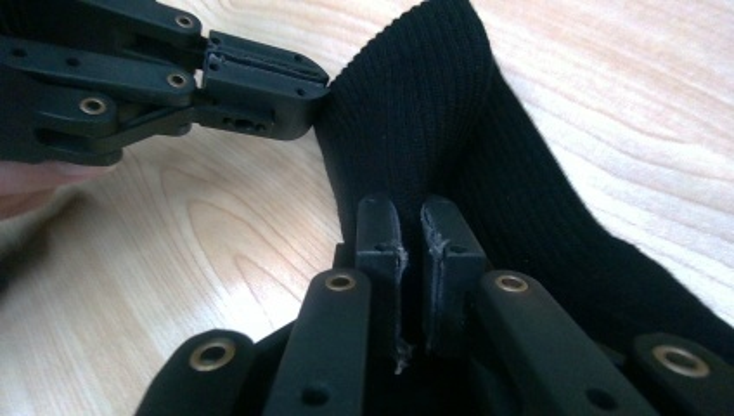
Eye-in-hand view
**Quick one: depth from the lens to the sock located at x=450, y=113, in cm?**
10.2 centimeters.

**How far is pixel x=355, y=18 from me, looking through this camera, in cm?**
18.5 centimeters.

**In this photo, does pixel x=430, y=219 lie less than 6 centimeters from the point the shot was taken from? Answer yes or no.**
No.

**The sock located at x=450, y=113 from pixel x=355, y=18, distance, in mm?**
111 millimeters.

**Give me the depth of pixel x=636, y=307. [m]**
0.087 meters.

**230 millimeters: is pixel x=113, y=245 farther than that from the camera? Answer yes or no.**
No.

